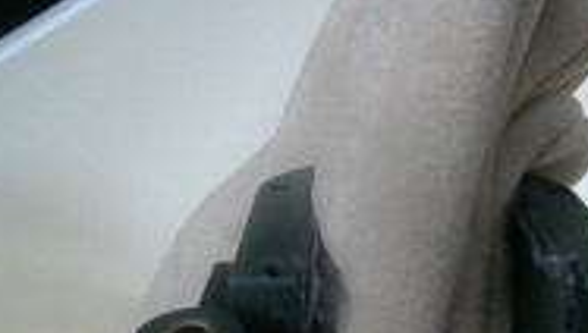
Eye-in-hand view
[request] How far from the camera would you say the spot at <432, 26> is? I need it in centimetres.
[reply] 7.6 cm, roughly.
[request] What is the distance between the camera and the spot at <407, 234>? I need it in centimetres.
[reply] Depth: 7.5 cm.
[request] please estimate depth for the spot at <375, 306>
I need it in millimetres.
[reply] That's 76 mm.
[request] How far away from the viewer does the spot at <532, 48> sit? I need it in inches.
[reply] Looks like 3.6 in.
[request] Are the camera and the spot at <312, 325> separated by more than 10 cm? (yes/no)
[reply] No
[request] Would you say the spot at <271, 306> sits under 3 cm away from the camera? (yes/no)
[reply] No
